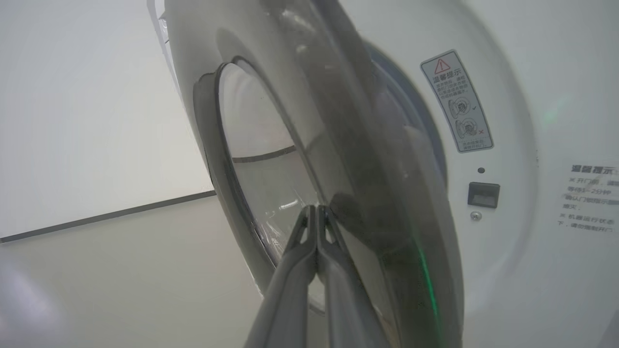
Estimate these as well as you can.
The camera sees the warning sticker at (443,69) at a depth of 0.17 meters.
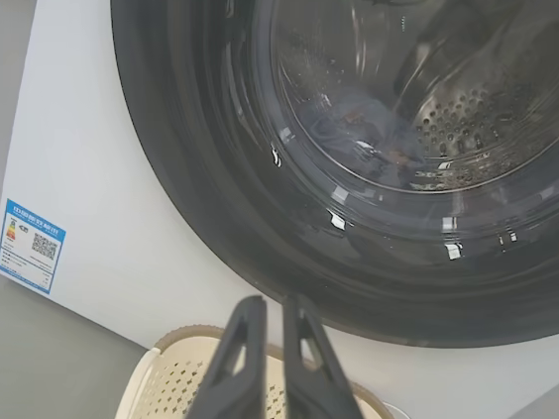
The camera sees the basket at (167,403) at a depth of 0.51 meters.
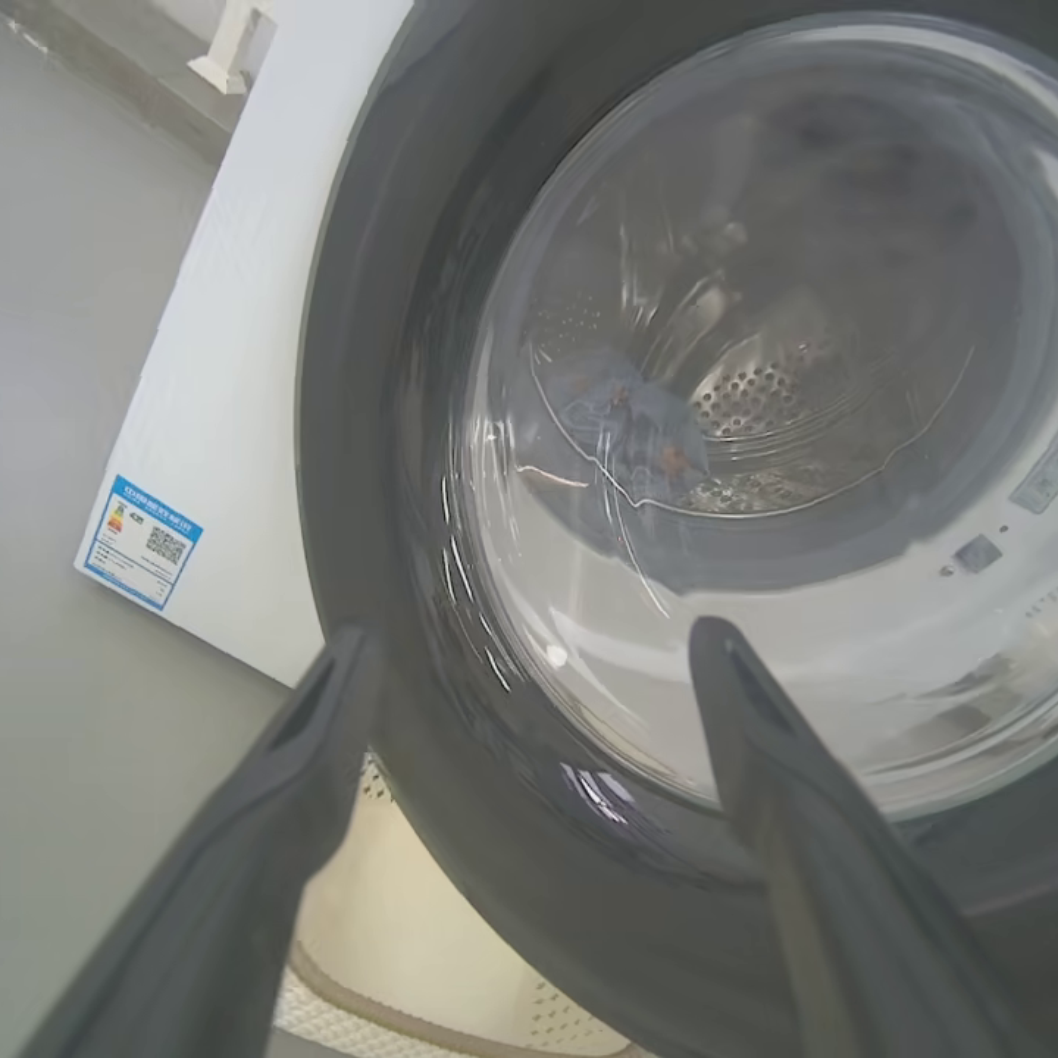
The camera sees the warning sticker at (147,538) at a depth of 0.51 meters.
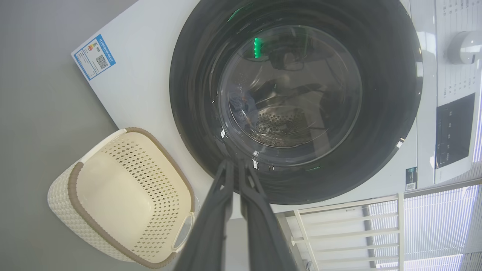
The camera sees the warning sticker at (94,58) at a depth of 0.42 meters.
